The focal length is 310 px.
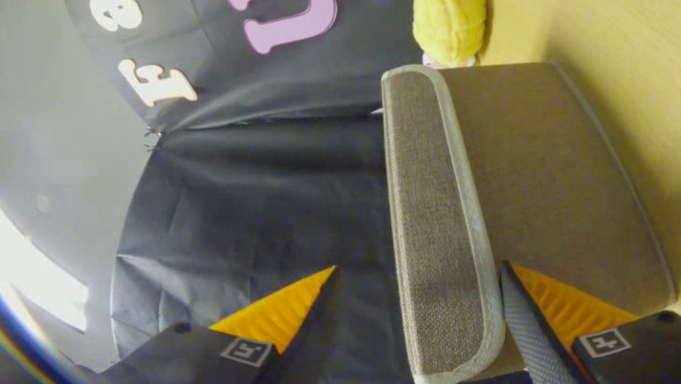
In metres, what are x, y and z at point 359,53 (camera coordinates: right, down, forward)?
(0.040, -0.484, 0.876)

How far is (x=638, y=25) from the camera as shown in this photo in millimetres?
108

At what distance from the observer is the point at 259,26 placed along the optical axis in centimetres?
78.3

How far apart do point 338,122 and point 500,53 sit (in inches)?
29.84

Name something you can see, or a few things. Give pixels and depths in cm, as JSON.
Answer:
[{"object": "pale-trimmed lid", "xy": [431, 214], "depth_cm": 15.2}, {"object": "wooden table", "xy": [664, 82], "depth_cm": 10.6}, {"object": "brown fabric storage box", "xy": [560, 177], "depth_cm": 16.0}]

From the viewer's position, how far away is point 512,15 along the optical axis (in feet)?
0.949

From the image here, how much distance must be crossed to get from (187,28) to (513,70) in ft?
3.183

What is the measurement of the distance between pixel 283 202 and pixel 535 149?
849 mm

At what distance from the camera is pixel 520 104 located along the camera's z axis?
194mm

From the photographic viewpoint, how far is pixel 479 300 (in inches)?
4.91

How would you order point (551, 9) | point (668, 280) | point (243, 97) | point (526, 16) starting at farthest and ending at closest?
point (243, 97), point (526, 16), point (551, 9), point (668, 280)

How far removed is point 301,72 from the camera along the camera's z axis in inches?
37.87

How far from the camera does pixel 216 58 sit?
898 mm

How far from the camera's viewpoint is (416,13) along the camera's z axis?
1.374ft

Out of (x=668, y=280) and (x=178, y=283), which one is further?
(x=178, y=283)

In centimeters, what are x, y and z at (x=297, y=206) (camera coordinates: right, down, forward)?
(-13.1, 5.3, 94.6)

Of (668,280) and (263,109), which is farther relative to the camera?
(263,109)

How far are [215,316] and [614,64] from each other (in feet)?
3.435
